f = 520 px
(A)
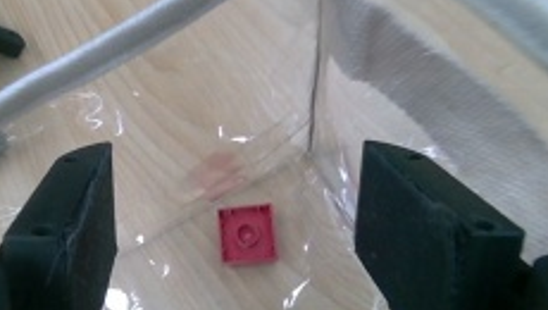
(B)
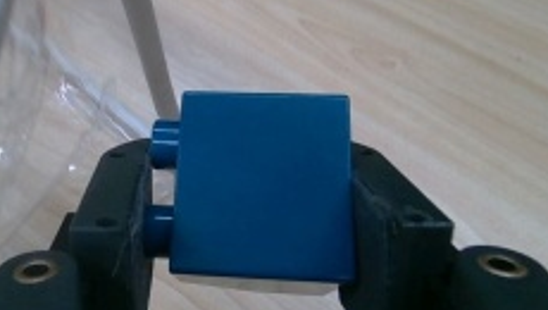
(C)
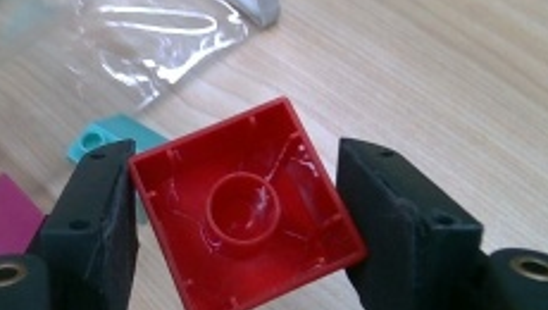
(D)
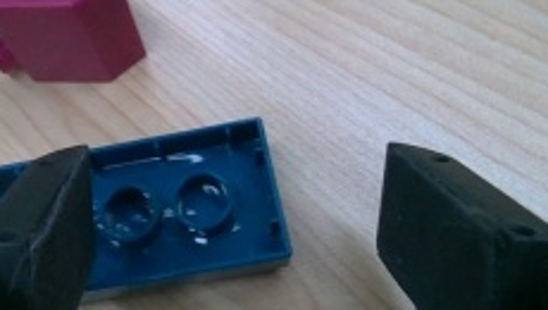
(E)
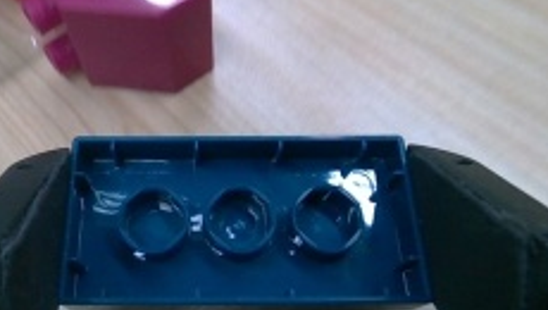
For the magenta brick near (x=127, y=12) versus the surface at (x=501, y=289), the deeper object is the magenta brick near (x=127, y=12).
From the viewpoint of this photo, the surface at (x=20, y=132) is 12.3cm away.
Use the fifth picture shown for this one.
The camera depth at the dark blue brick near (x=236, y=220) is 8.7cm.
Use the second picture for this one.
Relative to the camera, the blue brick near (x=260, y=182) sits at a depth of 9.3cm.
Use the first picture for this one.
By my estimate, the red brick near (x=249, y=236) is 29.5cm from the camera.
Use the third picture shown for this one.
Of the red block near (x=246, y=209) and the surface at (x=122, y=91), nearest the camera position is the red block near (x=246, y=209).
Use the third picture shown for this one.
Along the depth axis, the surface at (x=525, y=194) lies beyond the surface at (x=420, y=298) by 14.7cm.
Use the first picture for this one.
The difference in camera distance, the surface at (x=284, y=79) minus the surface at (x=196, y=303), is 5.4cm.
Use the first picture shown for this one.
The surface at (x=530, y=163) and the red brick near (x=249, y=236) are 16.7cm apart.
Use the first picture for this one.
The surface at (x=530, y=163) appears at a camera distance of 15.9cm.
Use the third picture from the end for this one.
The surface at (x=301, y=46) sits 24.5cm from the camera.
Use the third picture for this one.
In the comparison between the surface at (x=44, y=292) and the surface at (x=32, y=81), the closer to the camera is the surface at (x=44, y=292).
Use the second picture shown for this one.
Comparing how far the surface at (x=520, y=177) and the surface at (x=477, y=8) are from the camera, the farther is the surface at (x=477, y=8).
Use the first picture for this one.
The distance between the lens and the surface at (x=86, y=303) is 7.6cm.
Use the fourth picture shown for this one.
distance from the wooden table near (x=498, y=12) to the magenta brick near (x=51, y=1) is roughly 11.3cm
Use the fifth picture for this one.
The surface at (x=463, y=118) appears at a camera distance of 13.6cm.
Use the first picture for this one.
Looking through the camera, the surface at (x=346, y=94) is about 33.8cm away.
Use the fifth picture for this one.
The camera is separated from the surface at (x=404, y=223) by 9.2cm.
